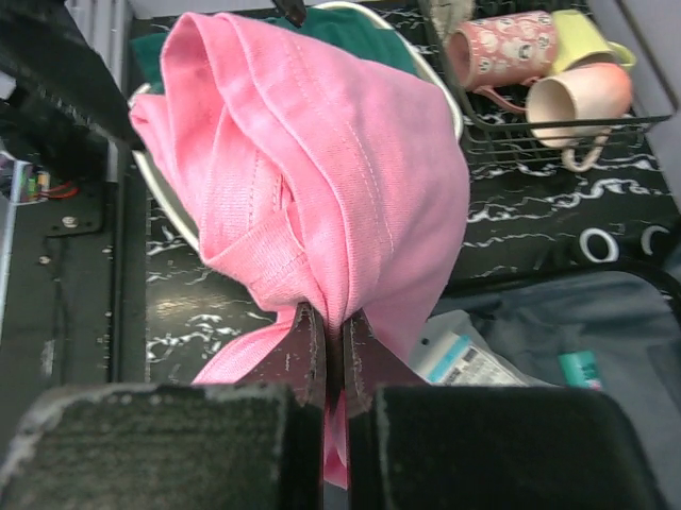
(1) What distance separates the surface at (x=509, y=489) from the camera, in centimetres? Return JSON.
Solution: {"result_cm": 3.0}
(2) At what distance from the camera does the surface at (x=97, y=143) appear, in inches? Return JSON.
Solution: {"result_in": 20.5}
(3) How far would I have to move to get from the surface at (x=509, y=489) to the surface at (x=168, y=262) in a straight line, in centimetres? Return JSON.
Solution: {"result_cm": 53.1}
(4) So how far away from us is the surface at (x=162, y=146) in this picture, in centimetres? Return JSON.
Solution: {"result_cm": 14.3}
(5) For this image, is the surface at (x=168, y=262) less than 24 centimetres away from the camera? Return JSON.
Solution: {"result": false}
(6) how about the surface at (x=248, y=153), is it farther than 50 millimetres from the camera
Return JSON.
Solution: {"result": true}
